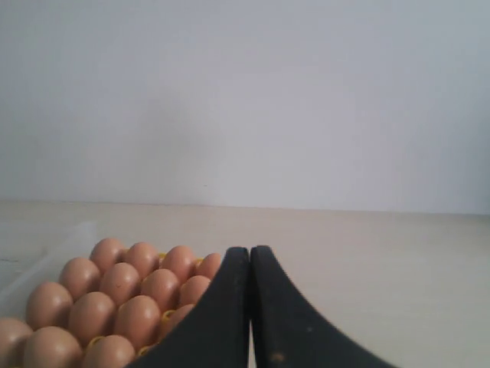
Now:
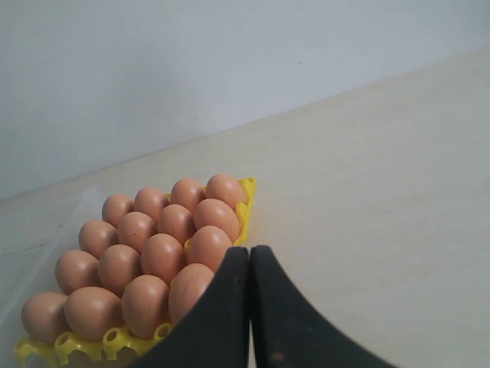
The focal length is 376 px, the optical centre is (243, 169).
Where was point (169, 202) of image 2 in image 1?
[160, 264]
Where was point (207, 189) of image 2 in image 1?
[201, 265]
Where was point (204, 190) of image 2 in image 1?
[198, 265]
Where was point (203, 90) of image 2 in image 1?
[221, 164]
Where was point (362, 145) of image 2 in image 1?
[356, 268]
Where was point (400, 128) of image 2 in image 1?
[394, 263]
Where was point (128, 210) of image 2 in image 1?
[118, 259]
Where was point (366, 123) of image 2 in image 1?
[364, 246]
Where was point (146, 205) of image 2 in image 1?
[138, 259]
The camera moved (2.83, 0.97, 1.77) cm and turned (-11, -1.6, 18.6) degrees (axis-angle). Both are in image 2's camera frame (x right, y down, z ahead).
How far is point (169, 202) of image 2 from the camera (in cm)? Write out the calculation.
In image 1: (160, 264)
Lens distortion: small
Without the rotation = (160, 264) rotated by (11, 1.6, -18.6) degrees = (195, 210)
Parallax in x = 195 - 169 = 26 px
Pixels from centre = 195 - 243 = -48 px
Depth = (focal length * move right - pixels from centre * move ahead) / parallax = (376 * 2.83 - (-48) * 1.77) / 26 = (1064.08 - (-84.96)) / 26 = 1149.04 / 26 = 44.2 cm
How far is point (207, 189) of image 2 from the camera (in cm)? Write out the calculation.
In image 1: (201, 265)
Lens distortion: small
Without the rotation = (201, 265) rotated by (11, 1.6, -18.6) degrees = (233, 198)
Parallax in x = 233 - 207 = 26 px
Pixels from centre = 233 - 243 = -10 px
Depth = (focal length * move right - pixels from centre * move ahead) / parallax = (376 * 2.83 - (-10) * 1.77) / 26 = (1064.08 - (-17.7)) / 26 = 1081.78 / 26 = 41.6 cm
